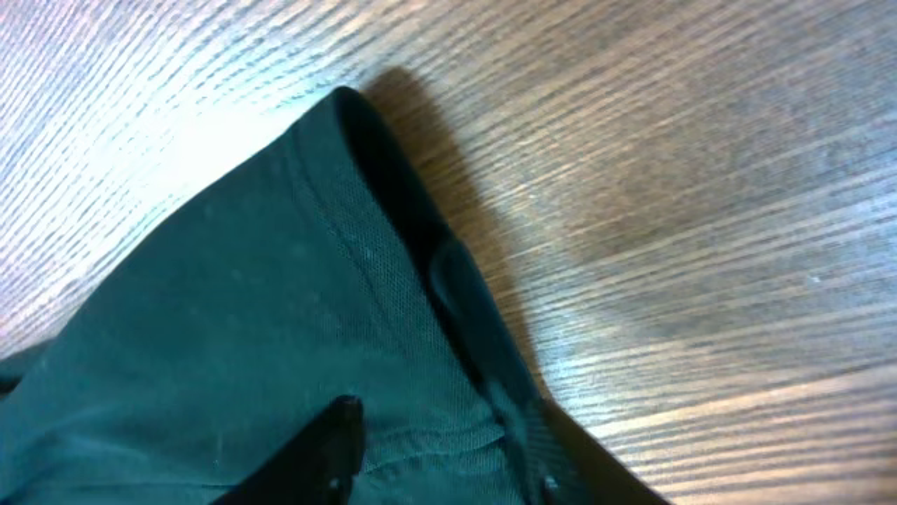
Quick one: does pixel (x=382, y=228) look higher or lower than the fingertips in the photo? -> Higher
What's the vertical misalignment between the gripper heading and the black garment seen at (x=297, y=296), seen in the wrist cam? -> 0.3 cm up
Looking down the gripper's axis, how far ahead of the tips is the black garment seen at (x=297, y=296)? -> ~4.5 cm
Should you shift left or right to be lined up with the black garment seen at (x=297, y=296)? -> Left
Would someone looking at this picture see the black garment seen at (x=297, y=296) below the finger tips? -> No
